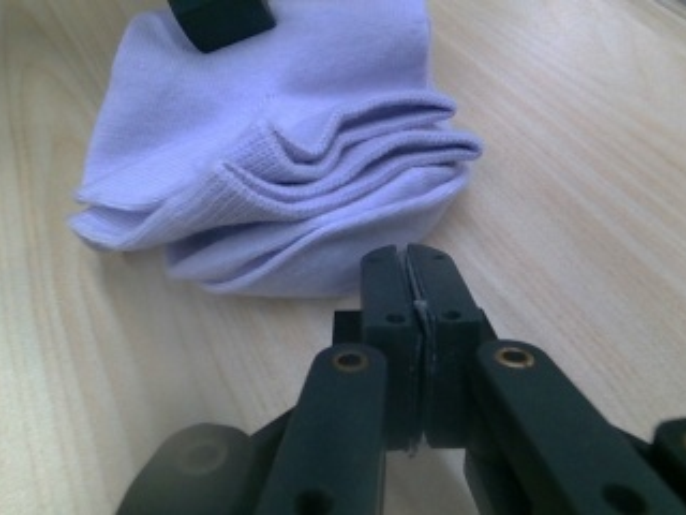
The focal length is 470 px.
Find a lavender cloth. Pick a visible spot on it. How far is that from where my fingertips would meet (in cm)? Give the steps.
Where the fingertips would meet: pixel (398, 284), depth ≈ 11.2 cm
Lavender cloth: pixel (277, 155), depth ≈ 8.7 cm
Ahead = object depth - fingertip depth = 8.7 - 11.2 = -2.5 cm
Right of the fingertips ≈ -2.4 cm
Down from the fingertips ≈ -2.5 cm
Straight-line distance = √(ahead² + right² + down²) = √((-2.5)² + (-2.4)² + (-2.5)²) = 4.3 cm
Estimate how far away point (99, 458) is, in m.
0.10
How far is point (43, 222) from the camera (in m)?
0.13
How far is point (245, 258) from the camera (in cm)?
9.1
